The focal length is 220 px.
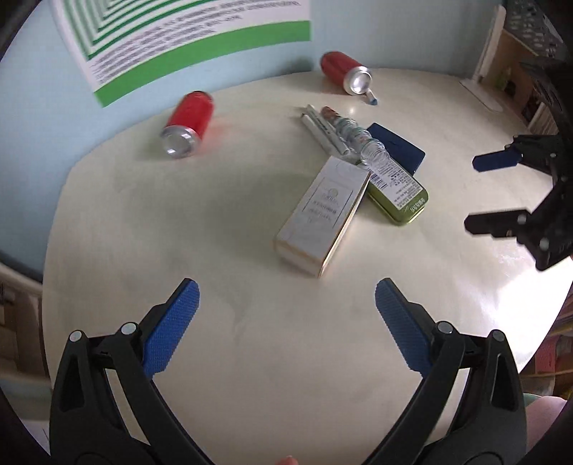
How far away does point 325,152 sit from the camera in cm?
28.8

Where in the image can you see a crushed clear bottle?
[355, 138]

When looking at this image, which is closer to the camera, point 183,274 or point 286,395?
point 286,395

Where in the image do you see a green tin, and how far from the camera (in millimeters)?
(398, 195), 233 millimeters

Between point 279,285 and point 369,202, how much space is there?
0.466 feet

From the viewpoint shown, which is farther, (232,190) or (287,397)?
(232,190)

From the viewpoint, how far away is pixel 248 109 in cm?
34.0

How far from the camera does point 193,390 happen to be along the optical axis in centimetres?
16.7

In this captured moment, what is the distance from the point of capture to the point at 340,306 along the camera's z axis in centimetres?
20.3

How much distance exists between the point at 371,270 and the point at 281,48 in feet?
1.351

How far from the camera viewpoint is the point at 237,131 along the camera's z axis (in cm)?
31.4

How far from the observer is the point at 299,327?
0.643ft

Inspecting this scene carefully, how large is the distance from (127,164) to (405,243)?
451 millimetres

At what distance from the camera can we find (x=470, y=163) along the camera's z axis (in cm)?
28.5

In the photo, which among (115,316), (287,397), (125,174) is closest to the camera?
(287,397)

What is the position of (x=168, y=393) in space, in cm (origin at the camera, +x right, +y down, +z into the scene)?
(-13.1, 17.6, 16.3)

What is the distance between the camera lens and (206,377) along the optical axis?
0.573ft

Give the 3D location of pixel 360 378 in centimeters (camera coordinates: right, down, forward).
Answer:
(6.7, 14.2, 17.0)

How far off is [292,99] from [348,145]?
16.1 centimetres

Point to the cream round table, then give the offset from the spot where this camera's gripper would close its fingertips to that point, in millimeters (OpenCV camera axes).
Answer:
[251, 358], offset (-37, 86, 54)

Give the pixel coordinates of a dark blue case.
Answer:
(398, 147)

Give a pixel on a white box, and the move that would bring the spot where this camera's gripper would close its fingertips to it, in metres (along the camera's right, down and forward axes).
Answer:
(324, 215), offset (0.032, -0.049, 0.071)
